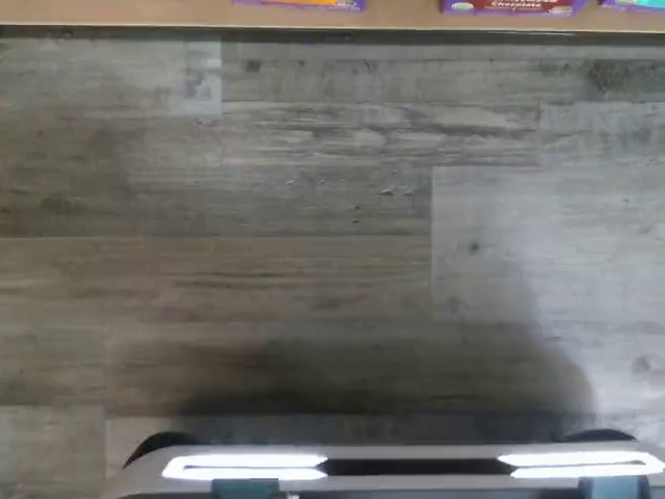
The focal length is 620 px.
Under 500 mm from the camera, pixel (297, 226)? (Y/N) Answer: N
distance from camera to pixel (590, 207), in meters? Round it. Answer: 0.75 m
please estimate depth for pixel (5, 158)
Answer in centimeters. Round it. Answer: 73 cm
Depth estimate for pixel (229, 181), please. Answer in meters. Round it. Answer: 0.74 m
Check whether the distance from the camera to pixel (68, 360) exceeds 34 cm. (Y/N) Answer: Y
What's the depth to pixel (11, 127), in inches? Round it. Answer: 29 in
